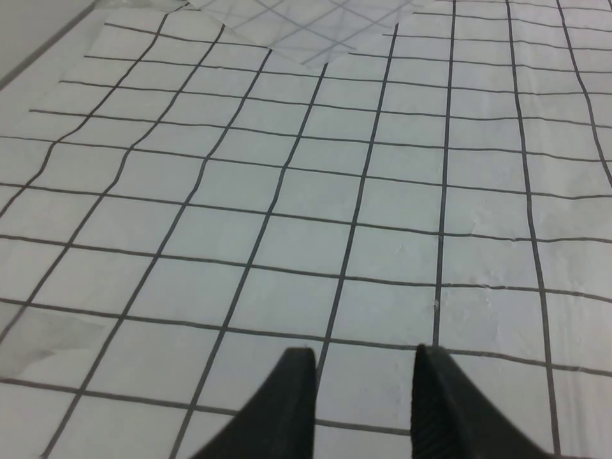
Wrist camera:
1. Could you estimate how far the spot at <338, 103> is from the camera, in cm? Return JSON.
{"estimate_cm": 40.1}
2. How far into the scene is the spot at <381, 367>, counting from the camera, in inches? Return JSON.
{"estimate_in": 9.6}
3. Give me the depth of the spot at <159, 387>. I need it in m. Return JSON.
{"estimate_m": 0.241}
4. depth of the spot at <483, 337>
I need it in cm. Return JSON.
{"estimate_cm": 25.4}
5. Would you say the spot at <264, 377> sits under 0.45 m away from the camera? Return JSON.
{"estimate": true}
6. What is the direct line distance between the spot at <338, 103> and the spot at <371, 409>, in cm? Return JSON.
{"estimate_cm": 23.5}
